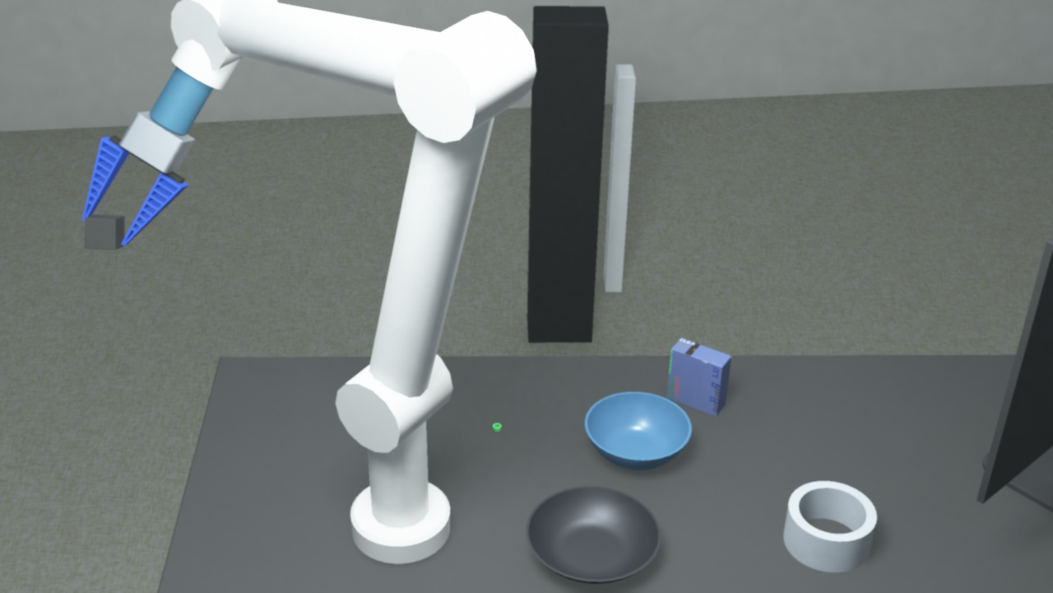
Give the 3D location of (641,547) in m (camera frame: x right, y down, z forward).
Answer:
(0.130, 0.283, 1.538)

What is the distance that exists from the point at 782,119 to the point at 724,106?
189 mm

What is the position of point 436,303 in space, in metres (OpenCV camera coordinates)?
(-0.088, 0.007, 1.334)

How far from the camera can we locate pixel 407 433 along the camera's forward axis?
1.428 metres

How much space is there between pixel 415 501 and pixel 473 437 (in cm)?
21.3

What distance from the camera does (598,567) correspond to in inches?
59.90

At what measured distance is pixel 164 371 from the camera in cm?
308.6

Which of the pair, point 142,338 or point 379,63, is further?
point 142,338

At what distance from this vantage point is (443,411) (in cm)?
175.2

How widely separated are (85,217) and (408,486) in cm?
51.2

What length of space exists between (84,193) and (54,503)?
1263 millimetres

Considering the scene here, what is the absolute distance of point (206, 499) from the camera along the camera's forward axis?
160.9cm

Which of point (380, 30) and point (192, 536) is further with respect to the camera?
point (192, 536)

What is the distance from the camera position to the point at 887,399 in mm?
1787

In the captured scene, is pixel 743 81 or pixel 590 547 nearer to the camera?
pixel 590 547

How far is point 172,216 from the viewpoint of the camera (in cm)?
364.6

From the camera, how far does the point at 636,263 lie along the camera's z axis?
348.8 cm
